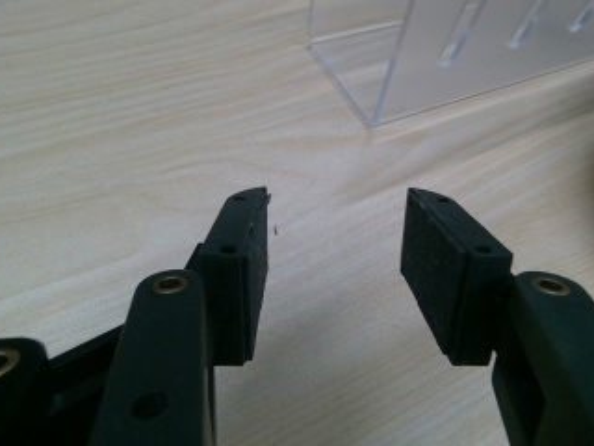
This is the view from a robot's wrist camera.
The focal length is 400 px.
How much distance separates the camera from pixel (x=156, y=62)?
A: 42 mm
B: 20 mm
C: 90 mm
D: 191 mm
D

Which one is less deep in the scene, pixel (x=481, y=333) or pixel (x=570, y=23)?
A: pixel (x=481, y=333)
B: pixel (x=570, y=23)
A

Please tell me the depth of pixel (x=336, y=69) as seen from the camera.
A: 770 mm
B: 391 mm
C: 101 mm
D: 199 mm
D

Let me check the distance from pixel (x=156, y=62) to pixel (x=570, y=164).
A: 198 mm
B: 123 mm
C: 317 mm
D: 508 mm
A

